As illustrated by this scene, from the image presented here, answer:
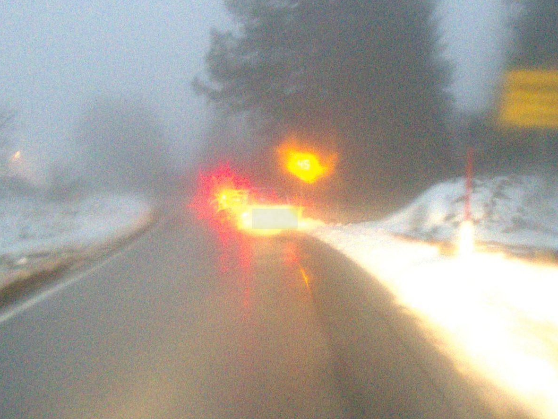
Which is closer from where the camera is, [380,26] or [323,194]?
[380,26]

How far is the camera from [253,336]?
784cm

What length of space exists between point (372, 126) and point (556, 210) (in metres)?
7.57

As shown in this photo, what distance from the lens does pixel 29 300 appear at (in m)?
10.7

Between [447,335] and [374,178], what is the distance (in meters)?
19.1

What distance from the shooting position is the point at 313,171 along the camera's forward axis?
31.6m

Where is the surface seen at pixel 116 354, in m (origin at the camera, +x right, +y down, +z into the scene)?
(-1.48, 1.27, 7.11)

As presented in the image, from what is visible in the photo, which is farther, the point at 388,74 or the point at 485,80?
the point at 388,74

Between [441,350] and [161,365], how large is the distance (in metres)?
2.63

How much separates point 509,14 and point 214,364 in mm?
4514

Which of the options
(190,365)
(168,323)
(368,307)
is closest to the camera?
(190,365)

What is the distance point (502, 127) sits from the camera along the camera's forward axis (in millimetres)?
7929

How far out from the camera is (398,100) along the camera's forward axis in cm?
2672

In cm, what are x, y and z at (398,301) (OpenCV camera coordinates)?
(159, 117, 1012)

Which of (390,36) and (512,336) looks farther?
(390,36)

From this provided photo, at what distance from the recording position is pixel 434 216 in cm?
1990

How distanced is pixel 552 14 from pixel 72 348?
2466cm

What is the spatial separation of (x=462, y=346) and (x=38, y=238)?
1557 centimetres

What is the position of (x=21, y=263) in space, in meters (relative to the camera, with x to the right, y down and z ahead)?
(-4.62, 0.92, 13.99)

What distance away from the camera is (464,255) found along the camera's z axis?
10.8 m

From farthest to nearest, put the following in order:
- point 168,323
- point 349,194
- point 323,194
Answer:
point 323,194 → point 349,194 → point 168,323

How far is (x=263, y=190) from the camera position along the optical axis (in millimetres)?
21527

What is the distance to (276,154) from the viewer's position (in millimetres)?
35968
